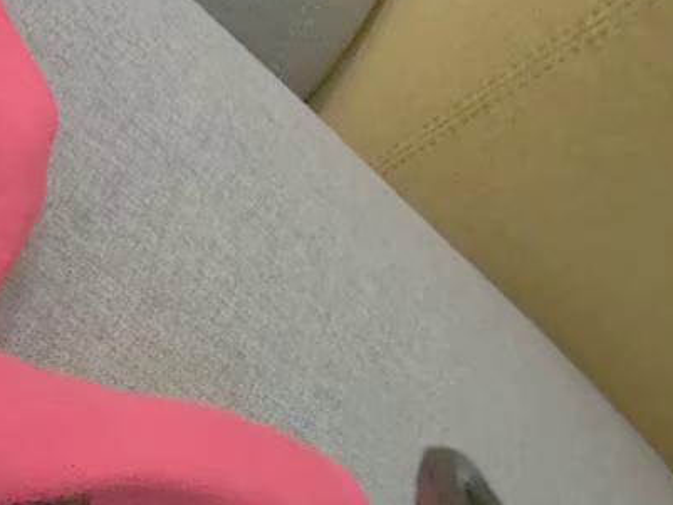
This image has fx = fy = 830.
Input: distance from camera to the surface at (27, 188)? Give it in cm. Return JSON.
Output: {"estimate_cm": 15.4}
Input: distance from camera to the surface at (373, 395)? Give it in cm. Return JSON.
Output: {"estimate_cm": 24.4}
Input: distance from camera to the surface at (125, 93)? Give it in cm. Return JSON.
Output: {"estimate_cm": 23.1}
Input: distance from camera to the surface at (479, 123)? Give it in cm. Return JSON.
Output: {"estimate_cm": 38.7}
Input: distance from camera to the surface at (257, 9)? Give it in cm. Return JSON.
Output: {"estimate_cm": 40.5}
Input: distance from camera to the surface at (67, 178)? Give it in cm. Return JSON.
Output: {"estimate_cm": 20.1}
